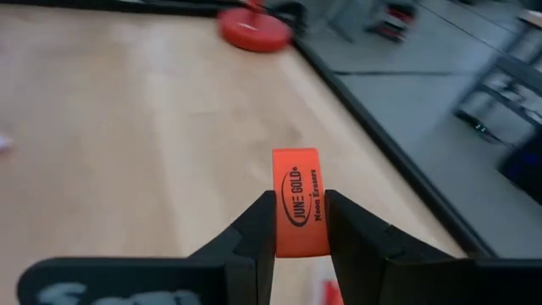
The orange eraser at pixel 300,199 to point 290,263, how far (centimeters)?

17.8 centimeters.

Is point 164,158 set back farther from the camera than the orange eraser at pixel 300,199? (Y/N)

Y.

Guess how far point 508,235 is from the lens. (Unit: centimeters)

157.9 centimeters.

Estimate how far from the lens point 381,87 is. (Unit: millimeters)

2429 millimeters.

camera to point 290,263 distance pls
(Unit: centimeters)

26.0 centimeters.

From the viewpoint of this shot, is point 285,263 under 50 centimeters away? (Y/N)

Y.

